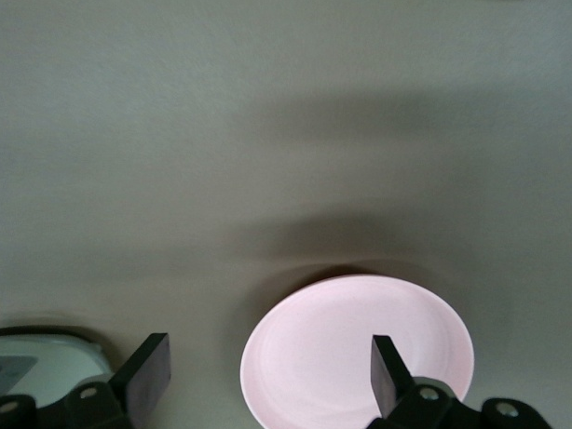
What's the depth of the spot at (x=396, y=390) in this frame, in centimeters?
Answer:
About 11.3 cm from the camera.
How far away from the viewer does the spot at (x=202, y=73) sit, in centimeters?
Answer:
Depth: 25.6 cm.
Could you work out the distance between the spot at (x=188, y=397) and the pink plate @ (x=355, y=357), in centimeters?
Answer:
I'd say 16.3 cm.
